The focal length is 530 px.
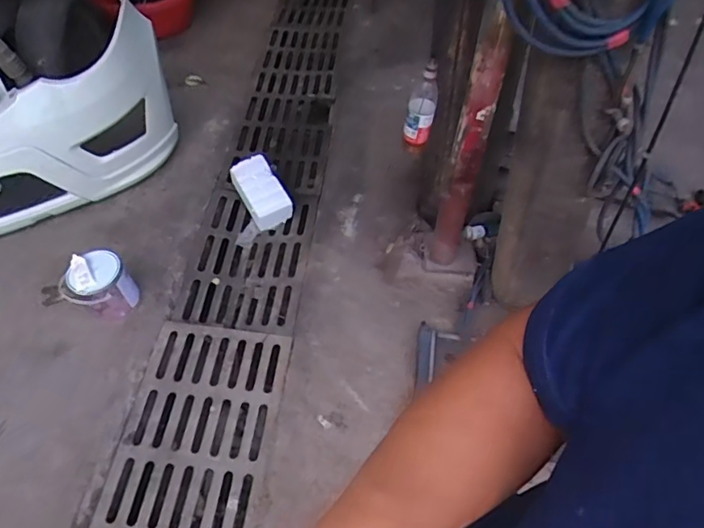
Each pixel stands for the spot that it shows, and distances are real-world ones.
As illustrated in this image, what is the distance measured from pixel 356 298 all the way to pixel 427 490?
1438 mm

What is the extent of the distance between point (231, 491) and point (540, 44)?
1.312 metres

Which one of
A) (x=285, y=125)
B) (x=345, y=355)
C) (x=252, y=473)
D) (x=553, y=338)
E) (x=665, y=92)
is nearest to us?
(x=553, y=338)

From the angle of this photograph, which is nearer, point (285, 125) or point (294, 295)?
point (294, 295)

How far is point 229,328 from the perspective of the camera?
5.623 ft

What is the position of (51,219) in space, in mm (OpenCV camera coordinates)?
(-1127, -165, 1980)

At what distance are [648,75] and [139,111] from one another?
1.701 m

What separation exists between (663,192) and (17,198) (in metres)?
2.363

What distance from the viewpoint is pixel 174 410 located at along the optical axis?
1532 millimetres

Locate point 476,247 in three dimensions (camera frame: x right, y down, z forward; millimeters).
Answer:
(428, -57, 1822)

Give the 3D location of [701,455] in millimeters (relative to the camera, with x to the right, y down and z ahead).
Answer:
(136, 74, 205)

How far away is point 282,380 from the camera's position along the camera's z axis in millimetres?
1612

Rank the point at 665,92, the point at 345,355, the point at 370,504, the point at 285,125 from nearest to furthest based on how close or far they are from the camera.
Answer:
1. the point at 370,504
2. the point at 665,92
3. the point at 345,355
4. the point at 285,125

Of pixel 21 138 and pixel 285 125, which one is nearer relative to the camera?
pixel 21 138

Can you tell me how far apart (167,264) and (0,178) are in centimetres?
62.5

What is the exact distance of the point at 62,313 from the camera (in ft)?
5.763

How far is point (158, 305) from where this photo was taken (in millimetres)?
1735

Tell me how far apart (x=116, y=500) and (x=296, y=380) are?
1.851 feet

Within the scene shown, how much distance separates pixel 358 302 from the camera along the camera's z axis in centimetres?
173.2

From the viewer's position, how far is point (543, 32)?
0.992 meters

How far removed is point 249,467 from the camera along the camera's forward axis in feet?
4.758

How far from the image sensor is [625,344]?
0.267m
